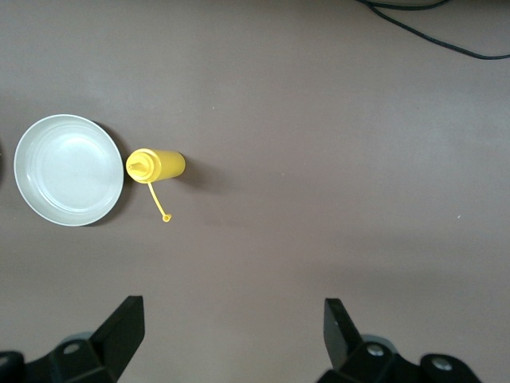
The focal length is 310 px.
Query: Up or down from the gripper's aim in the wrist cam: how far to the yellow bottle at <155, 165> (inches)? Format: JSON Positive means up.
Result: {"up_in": 2.6}
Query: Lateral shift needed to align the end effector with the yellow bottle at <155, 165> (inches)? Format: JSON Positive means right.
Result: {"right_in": -5.2}
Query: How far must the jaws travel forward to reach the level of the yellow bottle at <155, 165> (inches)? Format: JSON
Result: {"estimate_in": 11.3}
